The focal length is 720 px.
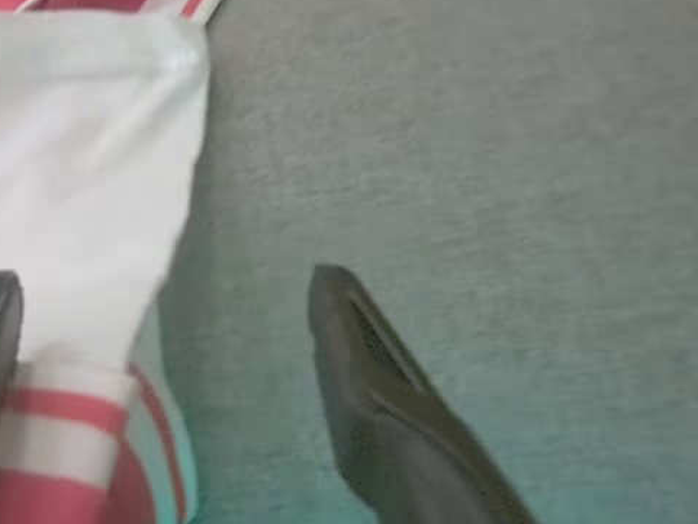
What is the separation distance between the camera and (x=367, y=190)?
0.159m

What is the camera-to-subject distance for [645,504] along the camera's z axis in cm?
12.9

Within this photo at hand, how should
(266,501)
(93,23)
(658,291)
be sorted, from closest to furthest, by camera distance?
(266,501), (658,291), (93,23)

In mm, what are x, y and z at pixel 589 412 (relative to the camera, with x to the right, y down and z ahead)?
(39, 25, 136)

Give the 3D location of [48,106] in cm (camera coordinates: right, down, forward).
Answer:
(-7.0, -3.7, 15.8)

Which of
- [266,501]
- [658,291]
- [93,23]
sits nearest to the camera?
[266,501]

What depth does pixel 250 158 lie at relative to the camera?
164 millimetres

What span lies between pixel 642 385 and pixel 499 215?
0.131 ft

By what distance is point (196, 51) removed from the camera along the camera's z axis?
172 millimetres

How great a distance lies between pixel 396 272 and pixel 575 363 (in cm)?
3.4

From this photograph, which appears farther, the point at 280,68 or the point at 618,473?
the point at 280,68

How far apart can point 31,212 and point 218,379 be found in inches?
2.11

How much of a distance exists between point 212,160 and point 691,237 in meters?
0.096

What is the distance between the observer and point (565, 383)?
0.139 metres

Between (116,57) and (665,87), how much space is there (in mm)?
123

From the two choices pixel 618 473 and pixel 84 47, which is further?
pixel 84 47

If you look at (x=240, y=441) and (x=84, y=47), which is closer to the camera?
(x=240, y=441)

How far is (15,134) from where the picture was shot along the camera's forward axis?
6.03 inches

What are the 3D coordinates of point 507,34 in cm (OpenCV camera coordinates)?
(3.7, -5.5, 18.7)

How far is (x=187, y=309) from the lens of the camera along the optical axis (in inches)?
5.57

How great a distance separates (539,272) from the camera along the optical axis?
0.492 feet

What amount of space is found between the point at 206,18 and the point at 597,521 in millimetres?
145

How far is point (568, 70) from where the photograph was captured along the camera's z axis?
7.06 inches
